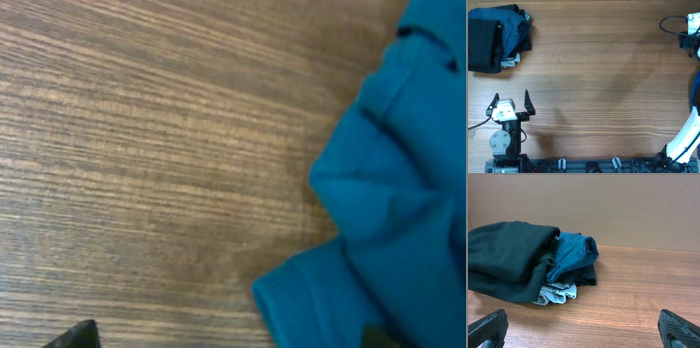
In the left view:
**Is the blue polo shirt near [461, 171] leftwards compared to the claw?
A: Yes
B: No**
B: No

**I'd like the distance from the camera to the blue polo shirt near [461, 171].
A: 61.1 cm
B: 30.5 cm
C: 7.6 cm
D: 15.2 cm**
D: 15.2 cm

